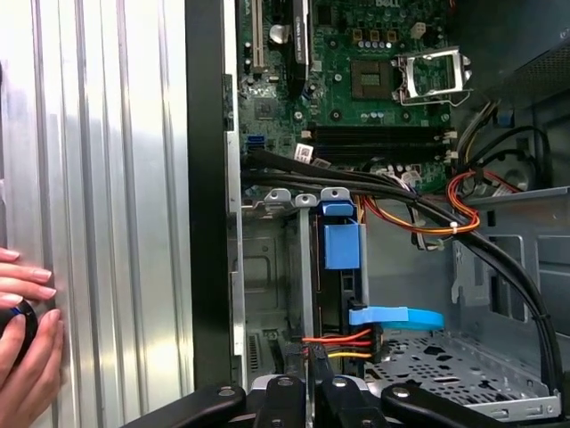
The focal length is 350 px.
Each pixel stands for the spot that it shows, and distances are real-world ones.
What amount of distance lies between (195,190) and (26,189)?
0.806 feet

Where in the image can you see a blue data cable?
[396,316]

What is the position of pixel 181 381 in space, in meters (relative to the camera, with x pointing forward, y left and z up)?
(0.333, 0.099, -0.155)

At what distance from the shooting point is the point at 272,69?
35.3 cm

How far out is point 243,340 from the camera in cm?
19.3

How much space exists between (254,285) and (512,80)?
0.31 metres

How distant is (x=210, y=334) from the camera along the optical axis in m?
0.18

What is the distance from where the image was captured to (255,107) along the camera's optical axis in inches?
13.79

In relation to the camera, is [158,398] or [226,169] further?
[158,398]

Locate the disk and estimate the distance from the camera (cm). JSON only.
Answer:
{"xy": [338, 268], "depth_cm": 21.1}

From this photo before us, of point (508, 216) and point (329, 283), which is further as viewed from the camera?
point (508, 216)

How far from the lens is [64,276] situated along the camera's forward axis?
1.087 feet

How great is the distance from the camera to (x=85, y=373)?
0.33 meters

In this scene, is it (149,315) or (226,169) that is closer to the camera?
(226,169)

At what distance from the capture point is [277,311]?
35.8cm

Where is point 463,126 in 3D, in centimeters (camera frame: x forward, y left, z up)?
(38.9, -19.8, 10.2)

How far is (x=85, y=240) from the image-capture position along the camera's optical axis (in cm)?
33.3

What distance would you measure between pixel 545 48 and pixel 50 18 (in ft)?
1.46

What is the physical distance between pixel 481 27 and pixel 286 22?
0.617 ft
